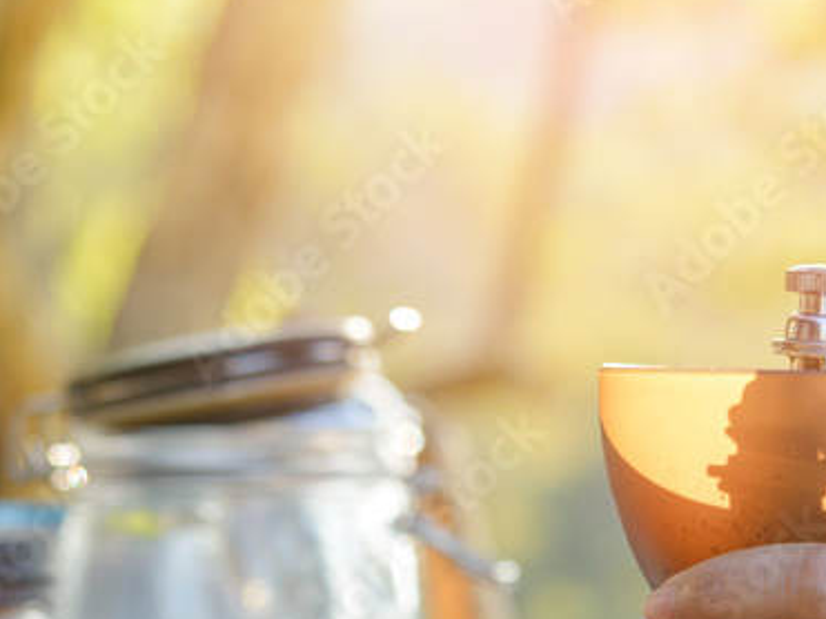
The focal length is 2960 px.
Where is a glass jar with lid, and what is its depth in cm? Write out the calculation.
Position in the image: (241, 511)
Endpoints: (10, 462), (513, 568)
Apparent size = sqrt((513 - 10)^2 + (568 - 462)^2) = 514 px
True size: about 17.3 cm
Depth = focal length * true size / apparent size = 2960 * 17.3 / 514 = 99.6 cm
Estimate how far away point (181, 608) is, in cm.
99.3
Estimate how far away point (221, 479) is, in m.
0.98
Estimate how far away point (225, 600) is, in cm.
99.4
